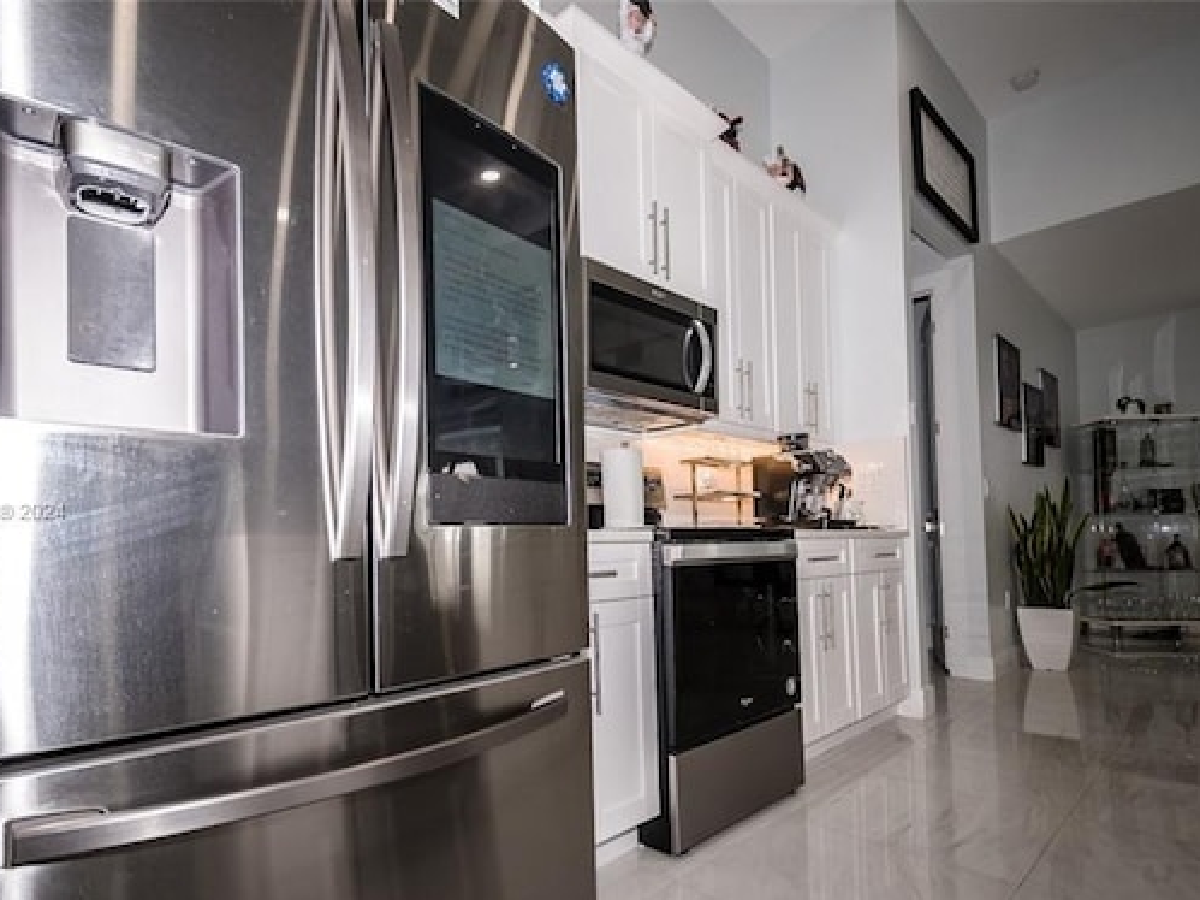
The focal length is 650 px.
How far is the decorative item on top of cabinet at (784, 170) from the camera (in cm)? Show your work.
Edges: (772, 155), (805, 192)
True size ≈ 25.2 cm
Size in pixels = √((805 − 772)² + (192 − 155)²) = 50 px
Distance from the camera = focal length × true size / size in pixels = 650 × 25.2 / 50 = 327.6 cm
